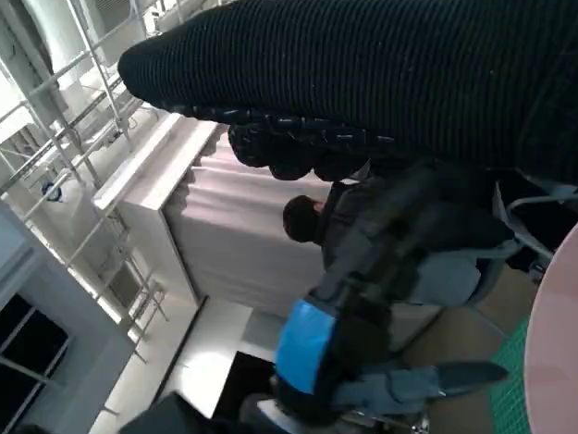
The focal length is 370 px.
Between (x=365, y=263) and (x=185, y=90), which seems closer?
(x=185, y=90)

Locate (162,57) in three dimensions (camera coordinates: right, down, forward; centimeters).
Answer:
(-3.0, -3.8, 8.8)

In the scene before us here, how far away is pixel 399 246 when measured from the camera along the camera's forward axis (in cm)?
19.7

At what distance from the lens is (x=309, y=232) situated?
1319 millimetres

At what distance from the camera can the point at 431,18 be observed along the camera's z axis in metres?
0.07

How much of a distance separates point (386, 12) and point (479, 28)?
0.058ft

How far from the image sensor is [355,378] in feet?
0.67

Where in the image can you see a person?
[303,221]

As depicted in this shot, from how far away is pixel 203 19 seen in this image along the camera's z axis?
3.34 inches

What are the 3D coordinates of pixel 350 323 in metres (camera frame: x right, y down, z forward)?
(0.033, 0.056, 0.196)

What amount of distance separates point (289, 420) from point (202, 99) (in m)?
0.19

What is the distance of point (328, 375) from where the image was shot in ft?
0.65

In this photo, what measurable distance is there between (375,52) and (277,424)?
0.681 ft

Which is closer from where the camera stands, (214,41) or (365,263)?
(214,41)

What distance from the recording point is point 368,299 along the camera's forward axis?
197mm

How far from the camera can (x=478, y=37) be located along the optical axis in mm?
69

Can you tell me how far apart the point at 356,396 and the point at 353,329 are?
0.120 ft
